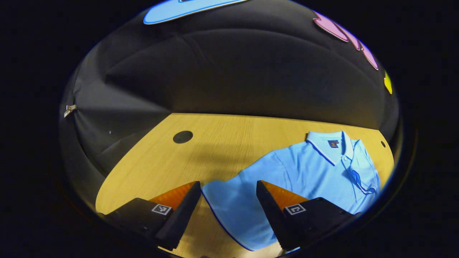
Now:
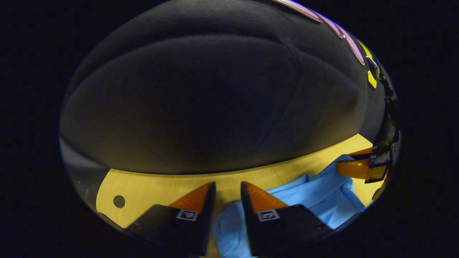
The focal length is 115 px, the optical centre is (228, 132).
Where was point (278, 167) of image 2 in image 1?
[322, 123]
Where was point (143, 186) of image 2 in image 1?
[219, 119]
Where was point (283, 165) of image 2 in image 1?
[325, 123]
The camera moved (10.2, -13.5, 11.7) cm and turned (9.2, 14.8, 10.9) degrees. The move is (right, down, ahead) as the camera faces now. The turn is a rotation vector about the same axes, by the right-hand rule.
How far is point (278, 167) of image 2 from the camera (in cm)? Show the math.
Match in image 1: (322, 123)
Lens distortion: too large to triangulate
Estimated depth ≈ 25.8 cm
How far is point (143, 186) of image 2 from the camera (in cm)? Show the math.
Match in image 1: (219, 119)
Lens distortion: too large to triangulate
Estimated depth ≈ 20.0 cm
